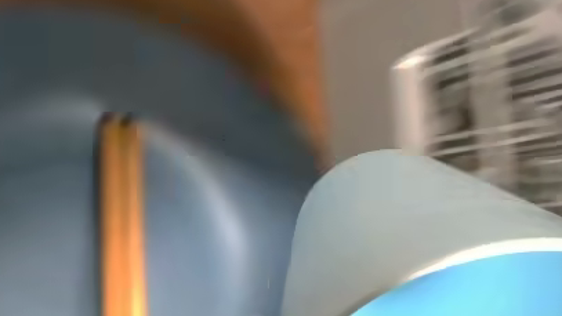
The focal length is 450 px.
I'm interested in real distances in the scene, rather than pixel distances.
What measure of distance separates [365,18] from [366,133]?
65mm

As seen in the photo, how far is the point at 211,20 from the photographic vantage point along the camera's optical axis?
239 mm

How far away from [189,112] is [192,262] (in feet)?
0.238

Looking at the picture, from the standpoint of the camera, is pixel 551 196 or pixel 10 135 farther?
pixel 551 196

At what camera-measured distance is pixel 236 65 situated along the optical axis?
245 millimetres

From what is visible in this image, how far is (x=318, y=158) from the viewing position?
26.7 centimetres

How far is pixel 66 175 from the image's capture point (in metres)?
0.181

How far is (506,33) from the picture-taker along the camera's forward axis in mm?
345

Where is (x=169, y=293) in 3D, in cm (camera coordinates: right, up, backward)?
(-5.1, -6.2, -20.2)

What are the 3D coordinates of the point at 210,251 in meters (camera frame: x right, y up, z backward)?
(-0.034, -0.046, -0.215)

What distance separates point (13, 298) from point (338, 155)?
0.178m

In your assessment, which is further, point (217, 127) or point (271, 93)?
point (271, 93)

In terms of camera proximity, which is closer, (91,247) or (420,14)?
(91,247)

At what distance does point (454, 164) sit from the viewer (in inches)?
8.55

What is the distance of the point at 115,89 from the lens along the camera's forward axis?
7.81 inches

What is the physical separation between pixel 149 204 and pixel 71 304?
0.172ft

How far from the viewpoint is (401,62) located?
239mm
